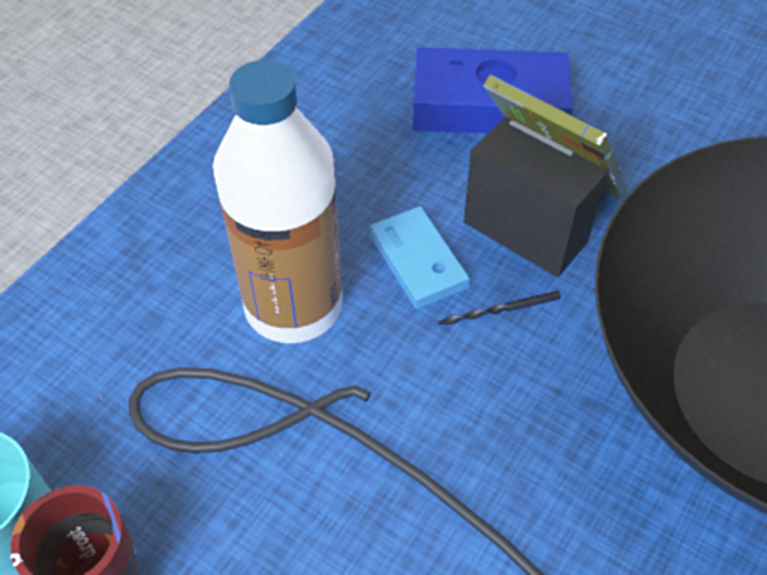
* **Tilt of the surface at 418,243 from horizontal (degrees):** 0°
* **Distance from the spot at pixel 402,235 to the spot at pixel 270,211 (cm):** 14.6 centimetres
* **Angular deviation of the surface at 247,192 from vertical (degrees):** 26°
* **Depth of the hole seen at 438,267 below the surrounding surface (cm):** 0.8 centimetres
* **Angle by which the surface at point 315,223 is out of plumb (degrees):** 0°
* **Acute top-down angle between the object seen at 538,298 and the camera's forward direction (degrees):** 75°
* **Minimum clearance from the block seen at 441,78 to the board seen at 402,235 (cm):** 7.6 centimetres
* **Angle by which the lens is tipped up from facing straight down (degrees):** 36°
